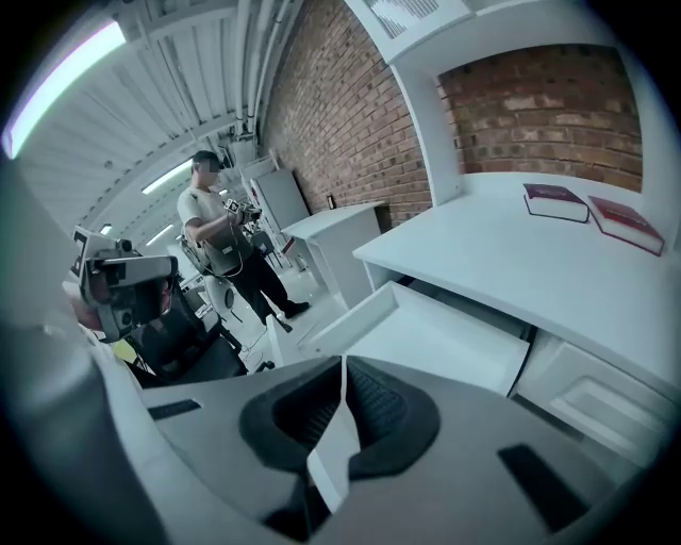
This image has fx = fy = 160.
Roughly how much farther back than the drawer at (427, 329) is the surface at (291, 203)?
5.8 feet.
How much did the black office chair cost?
The photo can't show that.
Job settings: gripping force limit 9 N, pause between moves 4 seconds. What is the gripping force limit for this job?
9 N
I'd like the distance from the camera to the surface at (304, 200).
7.7 feet.
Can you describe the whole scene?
A fisheye view shows an indoor room with white furniture, brickwork and bright strip lights on the ceiling. An open pale compartment sits below a work surface in front of the gripper. Someone stands in the background holding a device, and another handheld device is visible at the left.
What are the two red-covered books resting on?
They are lying on top of the white desk.
